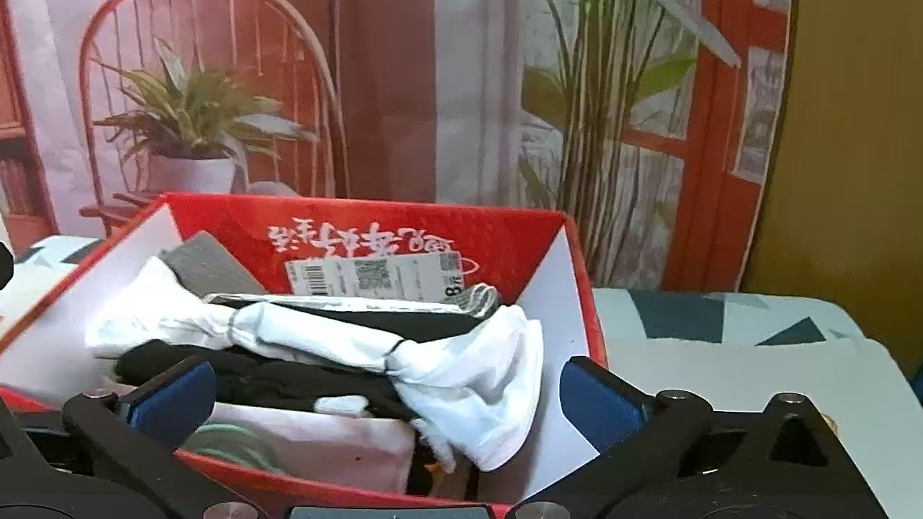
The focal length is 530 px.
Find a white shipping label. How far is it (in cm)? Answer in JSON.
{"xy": [374, 280], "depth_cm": 39.2}
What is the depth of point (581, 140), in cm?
55.2
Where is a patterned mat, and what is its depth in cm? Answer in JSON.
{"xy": [681, 317], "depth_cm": 44.4}
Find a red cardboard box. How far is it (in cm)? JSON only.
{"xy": [371, 216], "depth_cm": 37.1}
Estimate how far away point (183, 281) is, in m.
0.371
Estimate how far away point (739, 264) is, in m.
0.550
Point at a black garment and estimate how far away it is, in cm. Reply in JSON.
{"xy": [271, 375], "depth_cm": 26.3}
